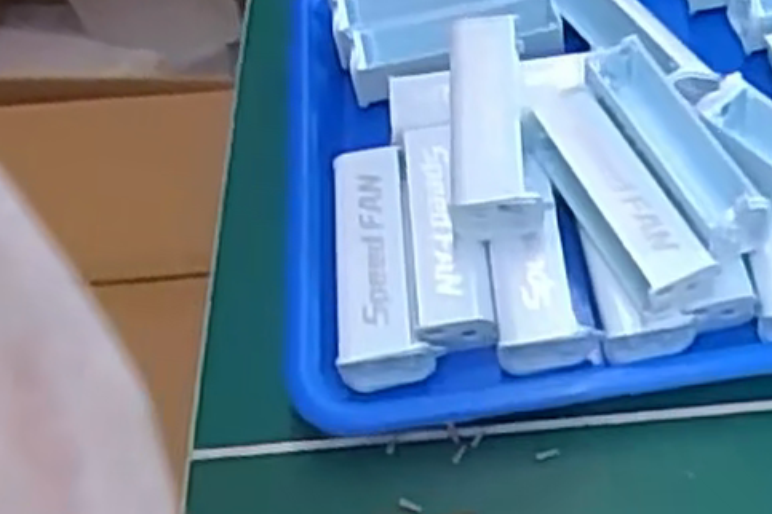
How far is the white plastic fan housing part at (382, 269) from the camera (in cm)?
46.8
